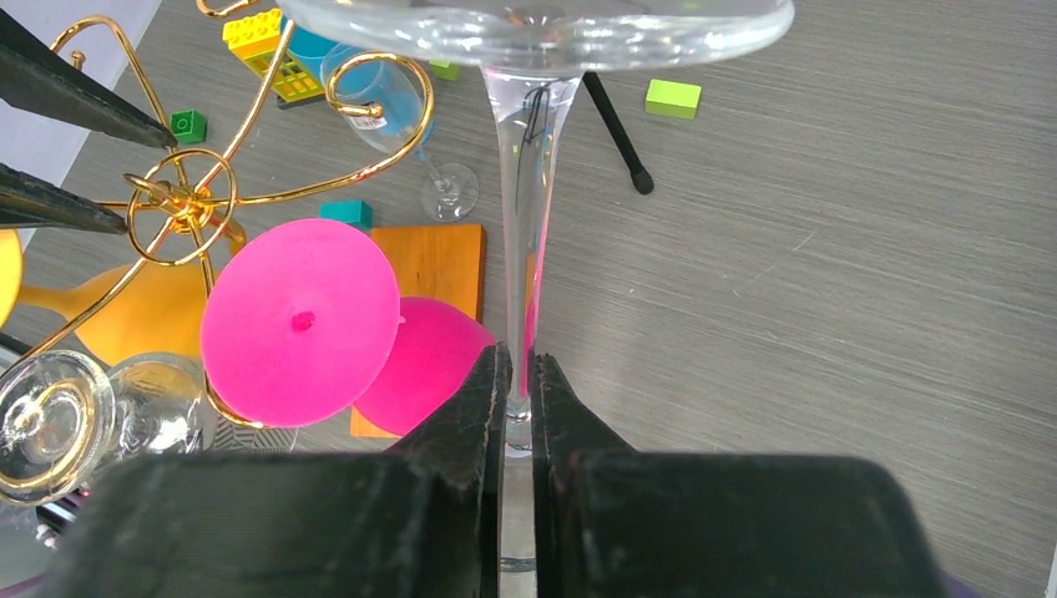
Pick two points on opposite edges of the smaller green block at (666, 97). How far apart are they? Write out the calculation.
True size ≈ 5.0 cm
Edges: (647, 95), (698, 102)
Size in the image = √((698 - 647)² + (102 - 95)²) = 51 px
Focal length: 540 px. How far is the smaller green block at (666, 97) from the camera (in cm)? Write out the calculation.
Depth = focal length · true size / size in the image = 540 · 5.0 / 51 = 52.9 cm
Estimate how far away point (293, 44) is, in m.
0.463
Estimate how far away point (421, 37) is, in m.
0.090
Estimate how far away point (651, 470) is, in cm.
3.4
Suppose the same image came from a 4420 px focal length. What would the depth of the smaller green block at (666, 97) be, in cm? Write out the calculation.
Depth = focal length · true size / size in the image = 4420 · 5.0 / 51 = 433.3 cm
